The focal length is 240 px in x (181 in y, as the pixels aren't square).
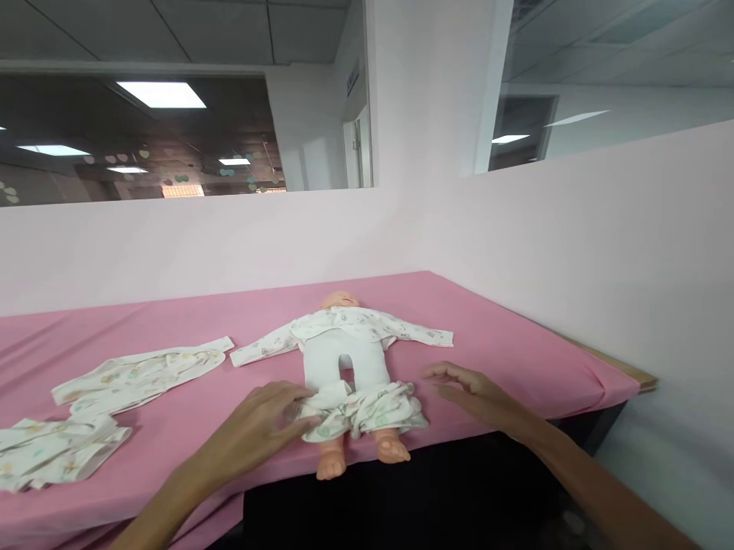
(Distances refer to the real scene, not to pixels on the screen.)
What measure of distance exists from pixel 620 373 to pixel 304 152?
2272 mm

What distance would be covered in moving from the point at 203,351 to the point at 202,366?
0.050 m

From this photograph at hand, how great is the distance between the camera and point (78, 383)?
0.427 m

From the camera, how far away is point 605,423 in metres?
0.565

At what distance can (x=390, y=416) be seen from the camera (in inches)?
12.54

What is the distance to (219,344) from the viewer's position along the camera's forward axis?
579mm

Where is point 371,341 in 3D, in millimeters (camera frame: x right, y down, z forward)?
(6, 172, 476)

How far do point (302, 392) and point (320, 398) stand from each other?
36 millimetres

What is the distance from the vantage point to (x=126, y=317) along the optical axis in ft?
2.772

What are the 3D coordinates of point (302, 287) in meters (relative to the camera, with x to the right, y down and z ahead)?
(-0.283, 0.074, 1.023)

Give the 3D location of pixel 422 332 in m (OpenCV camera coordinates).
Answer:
(0.124, 0.176, 0.582)

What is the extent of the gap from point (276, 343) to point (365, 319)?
21.8 centimetres

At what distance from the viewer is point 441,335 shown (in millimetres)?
585

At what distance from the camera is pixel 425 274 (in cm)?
109.6

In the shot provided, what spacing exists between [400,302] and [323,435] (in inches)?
23.22

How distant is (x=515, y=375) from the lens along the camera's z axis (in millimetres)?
476

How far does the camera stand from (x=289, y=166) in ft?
6.374

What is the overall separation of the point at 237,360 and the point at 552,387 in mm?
599

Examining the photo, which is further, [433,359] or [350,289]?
[350,289]
